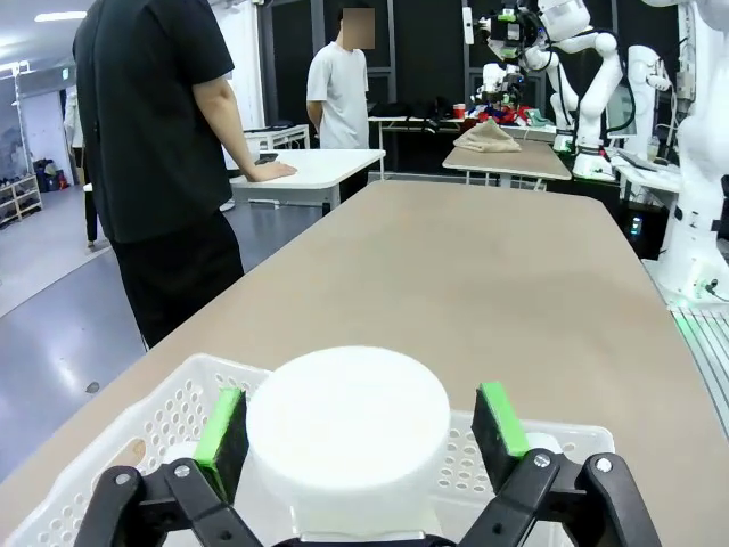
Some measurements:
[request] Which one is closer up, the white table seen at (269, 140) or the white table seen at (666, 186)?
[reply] white table seen at (666, 186)
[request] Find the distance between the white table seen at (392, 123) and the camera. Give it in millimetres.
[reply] 4511
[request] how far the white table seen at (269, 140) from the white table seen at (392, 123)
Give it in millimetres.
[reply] 1497
